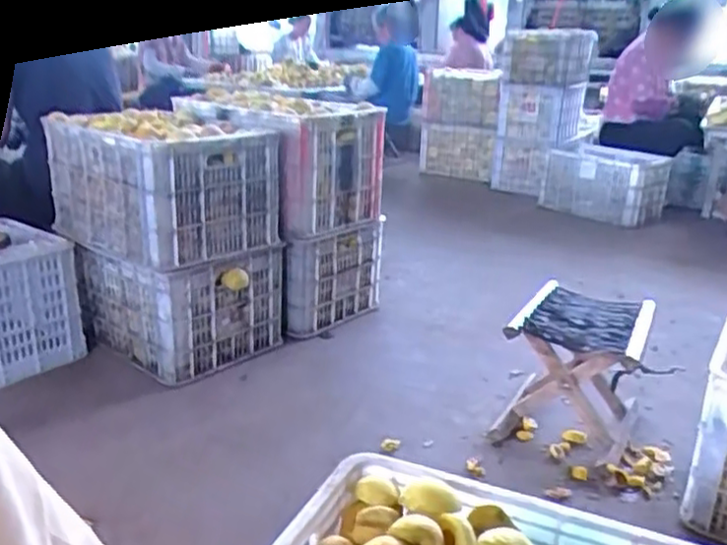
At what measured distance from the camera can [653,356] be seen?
5.747 ft

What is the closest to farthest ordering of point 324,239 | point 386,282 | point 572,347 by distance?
point 572,347
point 324,239
point 386,282

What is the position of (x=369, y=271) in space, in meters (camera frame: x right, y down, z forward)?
(0.017, -0.004, 1.826)

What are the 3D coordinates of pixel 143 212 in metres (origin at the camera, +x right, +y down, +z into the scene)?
(-0.431, -0.117, 1.353)

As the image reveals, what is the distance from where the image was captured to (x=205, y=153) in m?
1.345

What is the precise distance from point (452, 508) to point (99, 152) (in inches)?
41.16

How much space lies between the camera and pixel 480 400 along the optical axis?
148.8 centimetres

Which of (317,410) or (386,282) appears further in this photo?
(386,282)

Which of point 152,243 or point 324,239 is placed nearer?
point 152,243

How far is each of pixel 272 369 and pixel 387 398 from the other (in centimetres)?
26.6

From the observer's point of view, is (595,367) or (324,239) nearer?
(595,367)

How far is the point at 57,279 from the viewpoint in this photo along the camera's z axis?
4.890 feet

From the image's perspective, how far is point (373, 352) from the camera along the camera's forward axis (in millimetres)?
1632

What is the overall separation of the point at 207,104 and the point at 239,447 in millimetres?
822

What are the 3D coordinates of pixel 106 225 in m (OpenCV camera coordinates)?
(-0.548, -0.100, 1.475)

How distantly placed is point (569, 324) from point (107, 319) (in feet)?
3.365

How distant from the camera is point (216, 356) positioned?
5.072 feet

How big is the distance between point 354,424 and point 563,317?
470mm

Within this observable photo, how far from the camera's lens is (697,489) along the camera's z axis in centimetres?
114.5

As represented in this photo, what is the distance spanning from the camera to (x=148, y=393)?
4.896 ft

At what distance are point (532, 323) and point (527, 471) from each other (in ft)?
0.909

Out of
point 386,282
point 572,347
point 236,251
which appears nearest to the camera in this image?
point 572,347

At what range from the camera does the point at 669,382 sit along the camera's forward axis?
1.601 m
